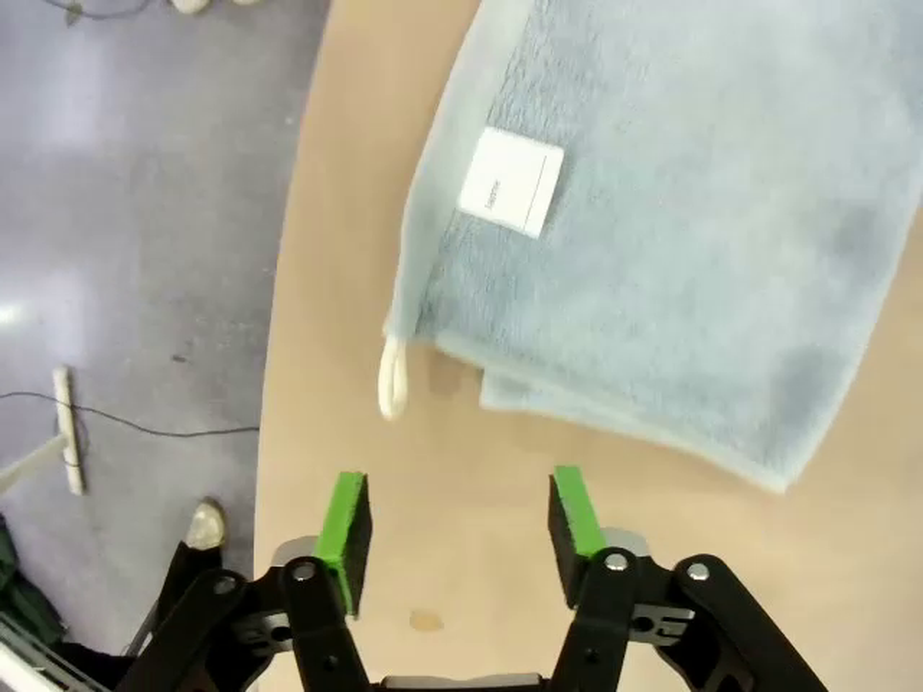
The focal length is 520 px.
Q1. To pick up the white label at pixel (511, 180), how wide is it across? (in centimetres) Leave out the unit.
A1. 3.1

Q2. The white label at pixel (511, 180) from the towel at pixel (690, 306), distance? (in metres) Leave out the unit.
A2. 0.083

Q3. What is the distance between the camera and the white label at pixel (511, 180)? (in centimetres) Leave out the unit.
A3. 18.2

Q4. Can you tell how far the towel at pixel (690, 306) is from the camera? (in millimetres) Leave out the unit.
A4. 186

